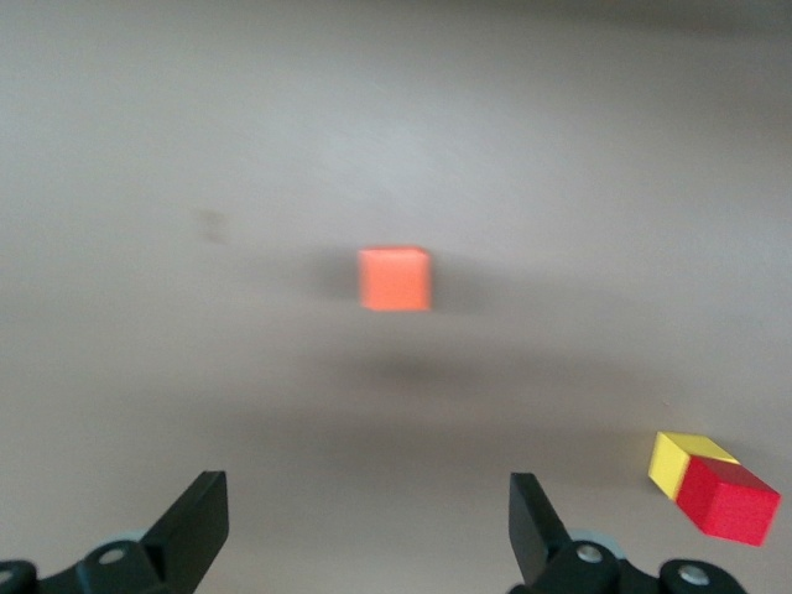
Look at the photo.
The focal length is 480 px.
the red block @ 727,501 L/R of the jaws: right
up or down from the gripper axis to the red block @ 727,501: down
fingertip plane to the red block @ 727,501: 211 mm
